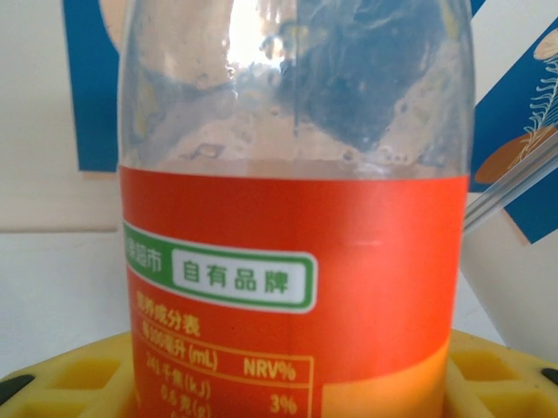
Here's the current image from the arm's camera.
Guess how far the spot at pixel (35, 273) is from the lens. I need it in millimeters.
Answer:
456mm
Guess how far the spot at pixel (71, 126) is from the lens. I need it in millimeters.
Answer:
379mm
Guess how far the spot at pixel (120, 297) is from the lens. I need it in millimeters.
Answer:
477mm
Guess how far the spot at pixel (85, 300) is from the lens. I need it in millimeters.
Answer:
458mm
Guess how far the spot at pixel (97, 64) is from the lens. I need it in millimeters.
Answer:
333mm
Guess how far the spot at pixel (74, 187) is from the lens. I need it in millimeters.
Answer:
452mm
